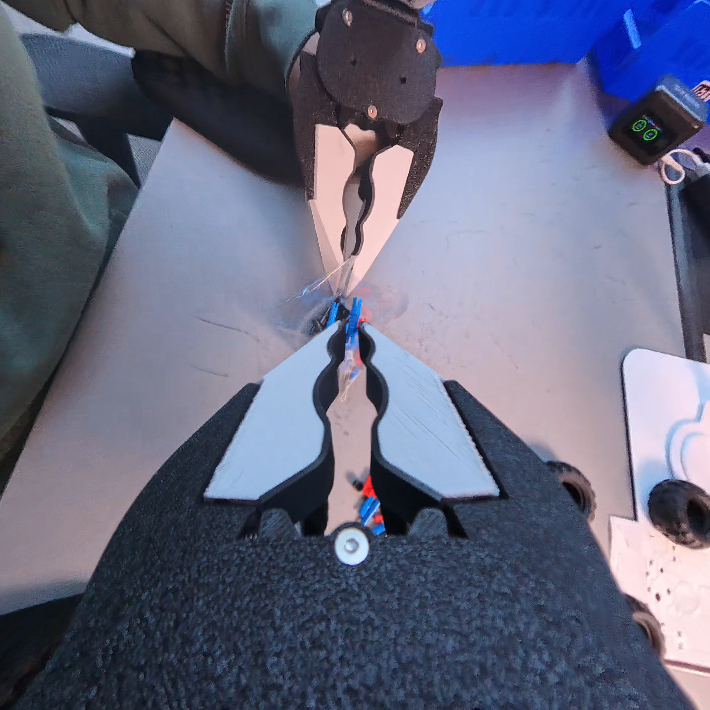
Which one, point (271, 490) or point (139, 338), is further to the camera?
point (139, 338)

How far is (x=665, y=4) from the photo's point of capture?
0.464 meters

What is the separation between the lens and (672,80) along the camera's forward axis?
1.150 ft

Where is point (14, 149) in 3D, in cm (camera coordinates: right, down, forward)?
(-19.3, -11.6, 16.9)

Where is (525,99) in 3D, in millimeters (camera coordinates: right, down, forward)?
(217, -325, 378)

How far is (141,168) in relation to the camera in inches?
12.90

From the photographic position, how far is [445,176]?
1.053 feet

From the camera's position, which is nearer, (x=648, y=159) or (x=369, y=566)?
(x=369, y=566)

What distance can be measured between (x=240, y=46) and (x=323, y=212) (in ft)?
0.538

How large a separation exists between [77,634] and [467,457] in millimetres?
76

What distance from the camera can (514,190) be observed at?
338 mm

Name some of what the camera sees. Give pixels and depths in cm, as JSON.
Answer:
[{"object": "blue peg", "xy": [355, 308], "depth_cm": 16.8}, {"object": "black box", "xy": [653, 127], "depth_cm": 36.8}]

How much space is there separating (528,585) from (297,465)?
4.8cm

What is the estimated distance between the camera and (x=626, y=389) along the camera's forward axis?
30.6cm

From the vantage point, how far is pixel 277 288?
0.825 ft

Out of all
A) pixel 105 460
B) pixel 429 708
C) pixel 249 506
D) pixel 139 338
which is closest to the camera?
pixel 429 708

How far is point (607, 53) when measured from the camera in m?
0.408

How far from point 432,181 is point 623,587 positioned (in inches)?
16.44
